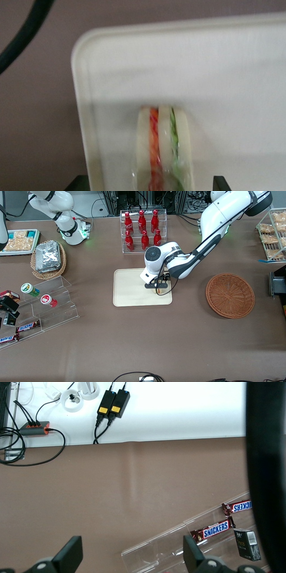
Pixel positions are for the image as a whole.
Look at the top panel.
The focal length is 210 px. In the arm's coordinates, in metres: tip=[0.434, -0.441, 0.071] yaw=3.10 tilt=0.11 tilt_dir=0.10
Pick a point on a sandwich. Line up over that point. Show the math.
Sandwich: pixel (161, 179)
Where the gripper would land: (153, 178)
Gap right in the image ≈ 0.007 m
Gap up in the image ≈ -0.001 m
Image right, in the arm's axes = (cos(yaw), sin(yaw)) = (cos(3.10), sin(3.10)) = (-0.999, 0.042)
Image up, in the arm's axes = (-sin(yaw), cos(yaw)) = (-0.042, -0.999)
Move = gap right · image right + gap up · image up = 0.007 · (-0.999, 0.042) + (-0.001) · (-0.042, -0.999) = (-0.007, 0.001) m
New position = tip + move = (0.434, -0.441) + (-0.007, 0.001) = (0.427, -0.440) m
Length of the move = √((-0.007)² + 0.001²) = 0.007 m
Lined up to begin with (within 0.02 m)? 0.007 < 0.02, so yes
